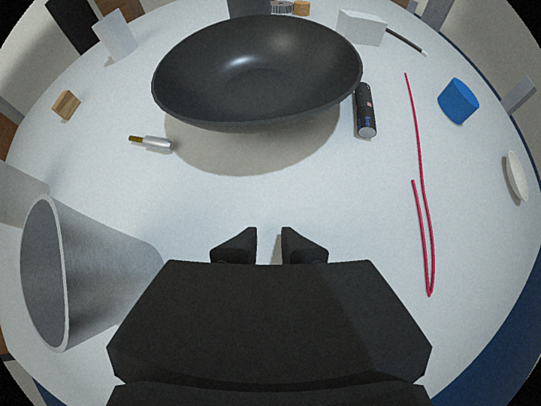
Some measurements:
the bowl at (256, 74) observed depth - 18cm
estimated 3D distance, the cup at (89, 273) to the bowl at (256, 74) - 22cm
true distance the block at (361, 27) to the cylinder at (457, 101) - 17cm
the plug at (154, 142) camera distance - 15cm
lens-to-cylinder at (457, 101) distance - 14cm
